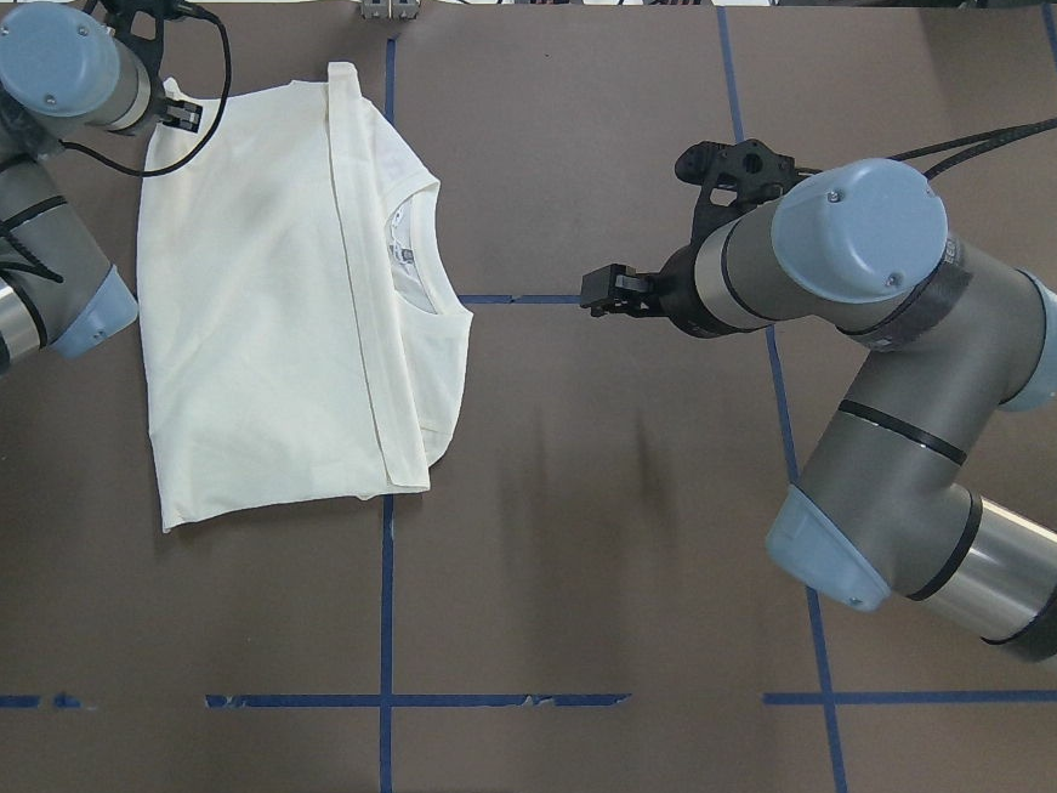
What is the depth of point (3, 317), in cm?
61.1
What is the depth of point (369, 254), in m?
0.901
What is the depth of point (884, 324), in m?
0.491
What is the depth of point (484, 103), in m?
0.986
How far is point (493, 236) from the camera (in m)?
0.932
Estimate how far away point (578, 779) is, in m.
0.736
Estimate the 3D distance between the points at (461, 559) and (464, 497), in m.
0.061
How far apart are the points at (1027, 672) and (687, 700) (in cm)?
31.4
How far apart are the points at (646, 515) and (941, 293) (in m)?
0.395
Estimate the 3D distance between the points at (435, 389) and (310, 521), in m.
0.180
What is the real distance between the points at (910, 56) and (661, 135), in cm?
33.5
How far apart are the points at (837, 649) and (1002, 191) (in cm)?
56.3
